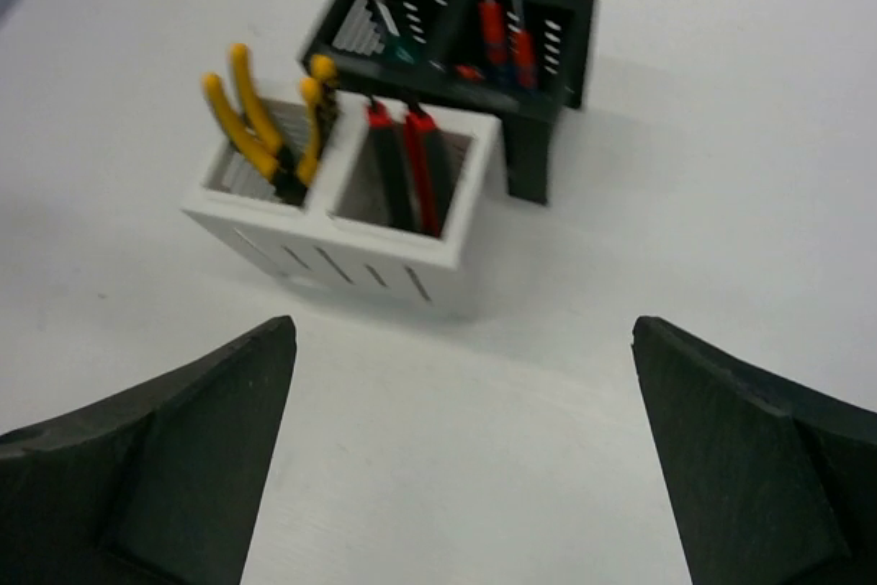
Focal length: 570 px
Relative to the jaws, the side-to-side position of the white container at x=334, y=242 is 7.7 centimetres left.
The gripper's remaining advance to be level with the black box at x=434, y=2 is 34.1 centimetres.
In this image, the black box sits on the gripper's left.
